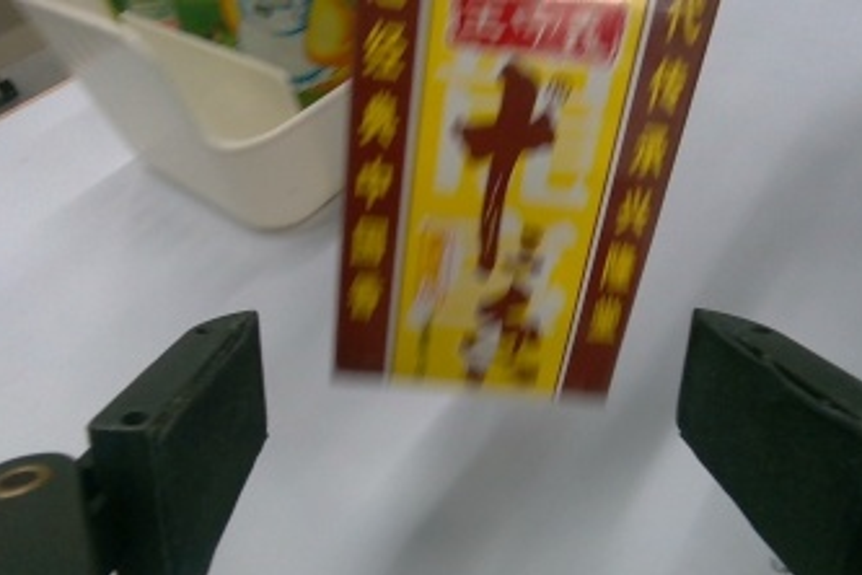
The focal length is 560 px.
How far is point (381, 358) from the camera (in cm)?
11.9
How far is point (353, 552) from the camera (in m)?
0.154
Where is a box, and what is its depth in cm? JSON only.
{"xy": [519, 99], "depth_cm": 10.3}
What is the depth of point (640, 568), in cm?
14.1
